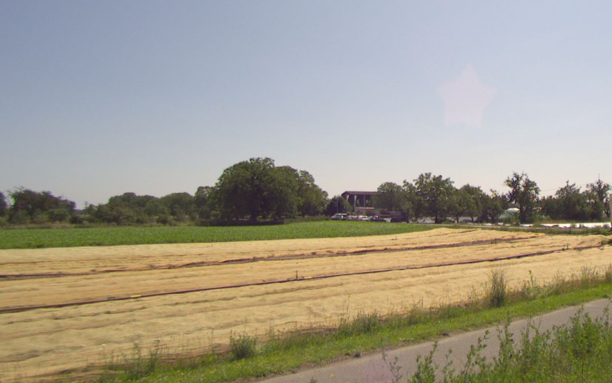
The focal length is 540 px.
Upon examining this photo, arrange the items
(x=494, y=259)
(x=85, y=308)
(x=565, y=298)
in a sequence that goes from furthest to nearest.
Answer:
(x=494, y=259)
(x=85, y=308)
(x=565, y=298)

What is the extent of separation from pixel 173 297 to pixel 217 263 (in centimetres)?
1263

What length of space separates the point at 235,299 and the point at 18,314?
5.09 metres

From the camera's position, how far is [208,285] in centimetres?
1906

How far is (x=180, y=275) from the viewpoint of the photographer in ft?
74.3

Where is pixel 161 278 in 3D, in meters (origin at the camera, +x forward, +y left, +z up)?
(22.28, 5.53, -3.29)

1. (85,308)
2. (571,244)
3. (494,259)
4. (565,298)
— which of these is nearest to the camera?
(565,298)

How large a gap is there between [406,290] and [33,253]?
35.4 metres

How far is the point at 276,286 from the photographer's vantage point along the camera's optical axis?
712 inches

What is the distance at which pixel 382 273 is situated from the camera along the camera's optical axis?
68.6ft

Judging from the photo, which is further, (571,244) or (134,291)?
(571,244)

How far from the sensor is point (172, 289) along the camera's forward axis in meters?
18.4

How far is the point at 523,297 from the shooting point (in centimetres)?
1183

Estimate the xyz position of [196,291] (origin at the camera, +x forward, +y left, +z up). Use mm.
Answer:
(17939, 3419, -3060)

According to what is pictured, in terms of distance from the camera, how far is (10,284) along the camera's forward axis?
21.6 m

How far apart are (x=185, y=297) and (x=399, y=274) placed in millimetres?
7993

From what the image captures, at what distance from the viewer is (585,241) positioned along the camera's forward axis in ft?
111

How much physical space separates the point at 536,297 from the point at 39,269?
79.0ft

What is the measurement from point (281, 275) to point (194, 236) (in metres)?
42.1

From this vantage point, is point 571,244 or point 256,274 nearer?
point 256,274

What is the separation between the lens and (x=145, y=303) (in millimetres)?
15596

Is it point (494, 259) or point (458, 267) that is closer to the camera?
point (458, 267)

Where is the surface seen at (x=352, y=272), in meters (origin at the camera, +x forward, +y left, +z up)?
(22.29, -1.95, -3.19)
